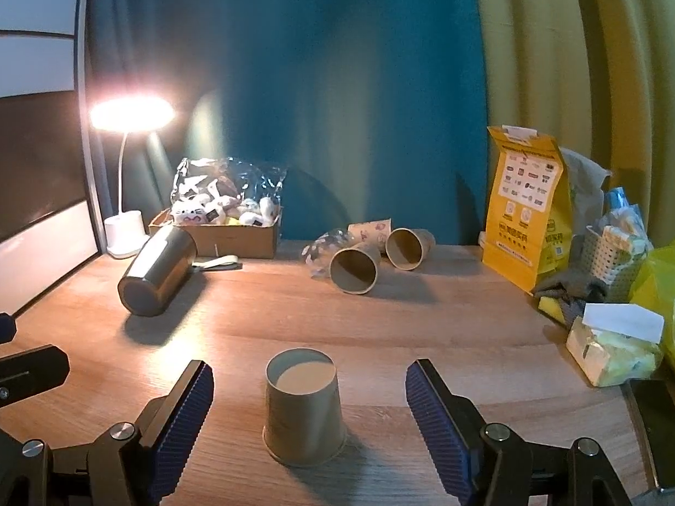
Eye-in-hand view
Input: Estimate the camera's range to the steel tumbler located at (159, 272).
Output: 438 mm.
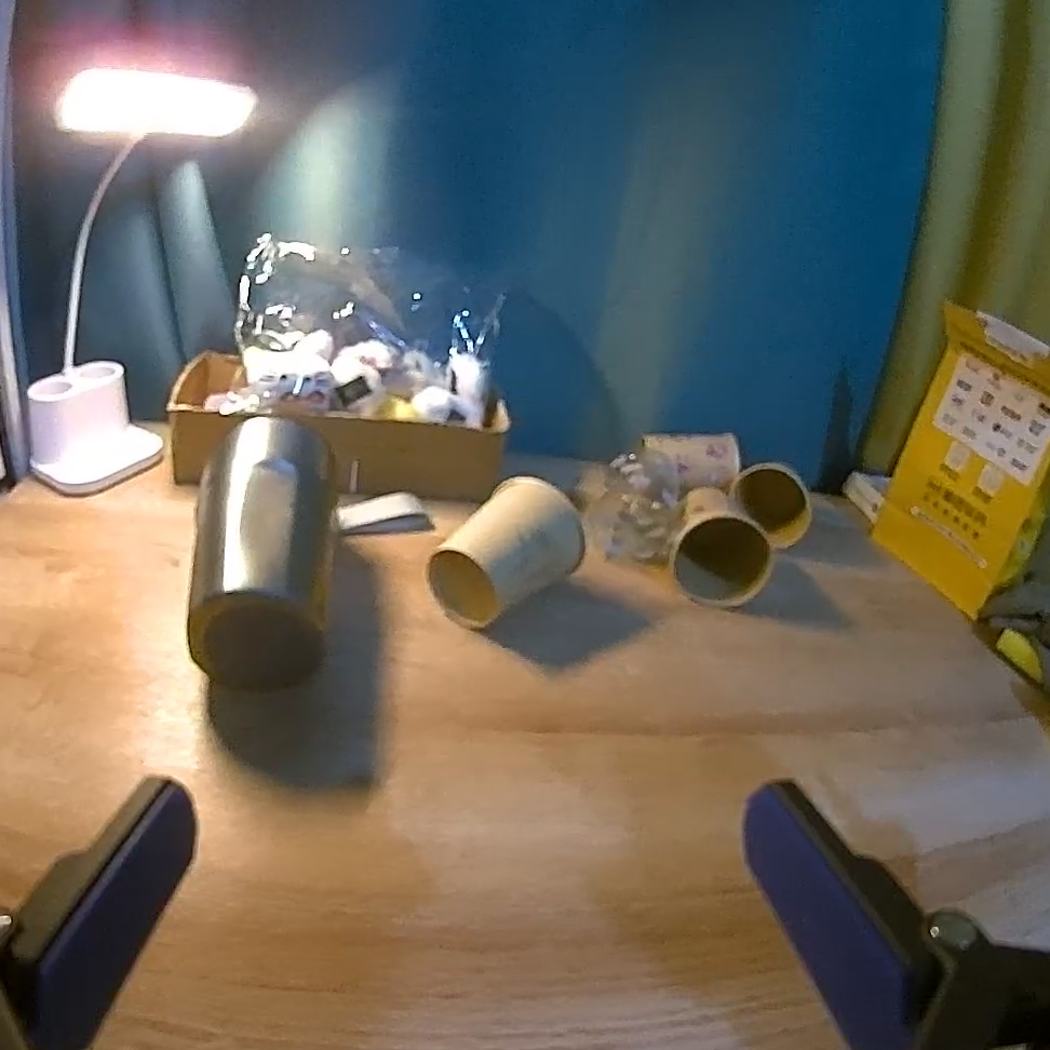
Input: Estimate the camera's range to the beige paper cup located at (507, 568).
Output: 365 mm.
